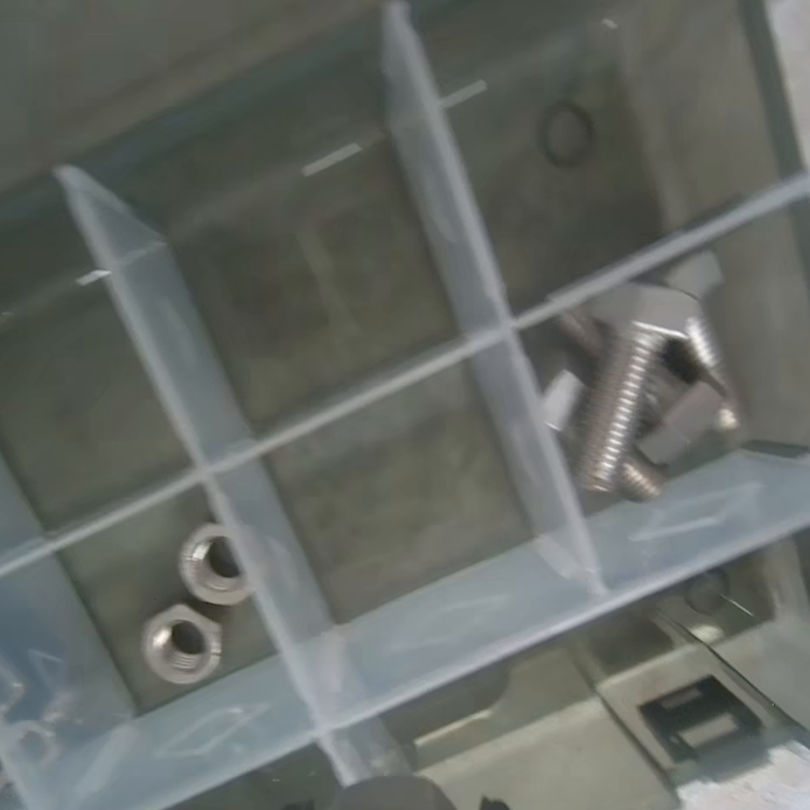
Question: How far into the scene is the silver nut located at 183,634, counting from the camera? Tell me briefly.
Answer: 194 millimeters.

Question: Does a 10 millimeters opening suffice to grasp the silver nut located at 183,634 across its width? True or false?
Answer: false

